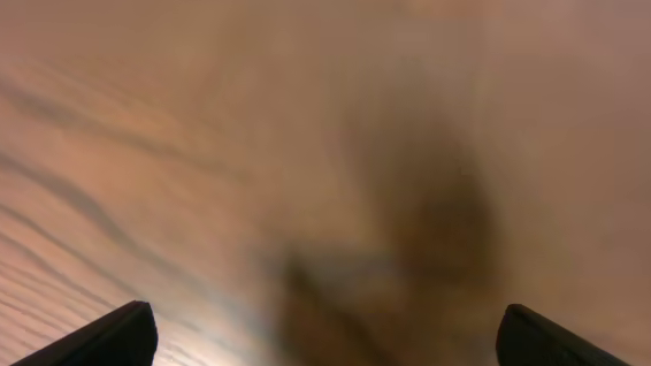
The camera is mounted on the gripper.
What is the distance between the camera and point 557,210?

Somewhere near 22.5cm.

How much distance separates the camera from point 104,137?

Maybe 22.3cm.

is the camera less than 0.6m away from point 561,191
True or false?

true

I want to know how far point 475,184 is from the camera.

Estimated at 22.7cm.

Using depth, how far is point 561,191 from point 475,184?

Around 5.5cm.

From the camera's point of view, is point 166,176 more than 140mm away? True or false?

true

